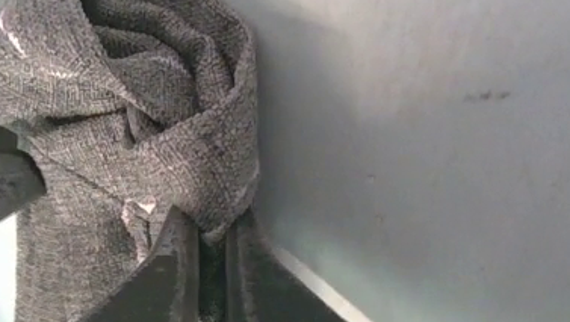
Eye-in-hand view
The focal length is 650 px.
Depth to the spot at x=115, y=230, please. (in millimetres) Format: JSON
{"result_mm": 147}
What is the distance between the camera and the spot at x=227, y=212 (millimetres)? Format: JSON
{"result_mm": 129}
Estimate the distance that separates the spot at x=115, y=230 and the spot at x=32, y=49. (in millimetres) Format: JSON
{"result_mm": 45}
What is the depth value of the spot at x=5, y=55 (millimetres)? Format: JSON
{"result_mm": 141}
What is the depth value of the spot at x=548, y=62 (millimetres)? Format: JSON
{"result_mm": 95}
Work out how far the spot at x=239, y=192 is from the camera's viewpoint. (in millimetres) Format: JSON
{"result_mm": 130}
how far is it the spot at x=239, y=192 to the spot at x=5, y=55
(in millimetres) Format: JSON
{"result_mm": 63}
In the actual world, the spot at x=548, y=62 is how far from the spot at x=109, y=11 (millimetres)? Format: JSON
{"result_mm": 90}
